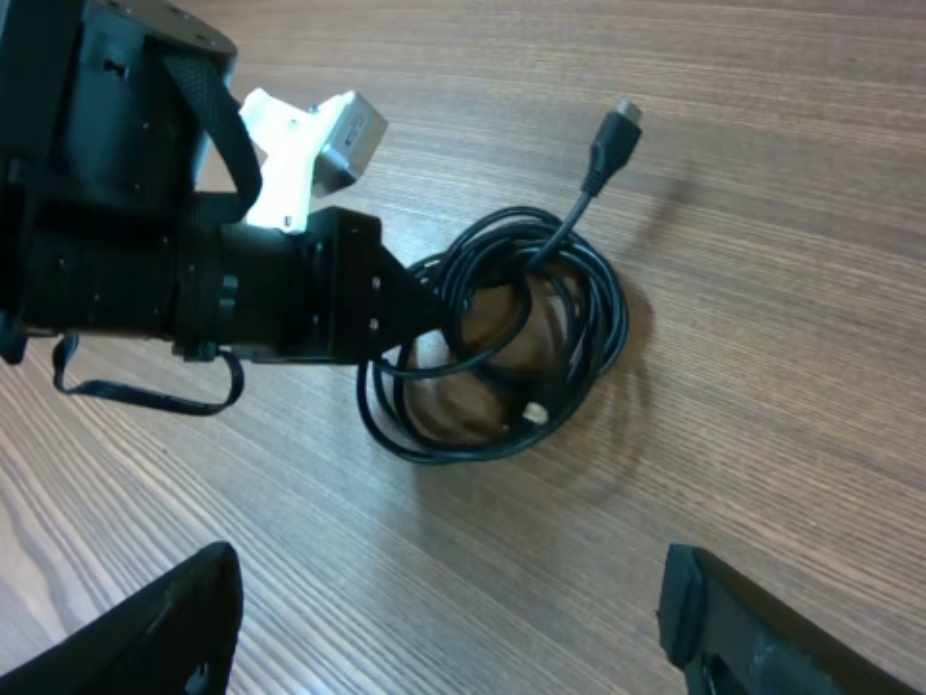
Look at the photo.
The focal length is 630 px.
<question>Quick one: is the plug at 618,134 leftward of the tool tip?</question>
<answer>no</answer>
<question>Compute the up-down displacement of the plug at 618,134 from the gripper's pointing axis in the end effector's frame.</question>
<answer>up: 3.8cm</answer>
